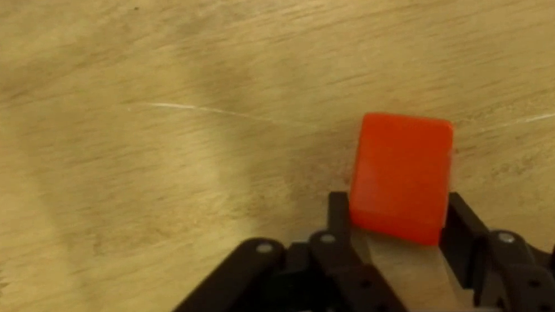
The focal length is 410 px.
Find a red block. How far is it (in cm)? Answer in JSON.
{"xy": [402, 166], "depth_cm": 13.9}
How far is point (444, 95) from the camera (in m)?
0.16
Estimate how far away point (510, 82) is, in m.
0.16
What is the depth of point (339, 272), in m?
0.10
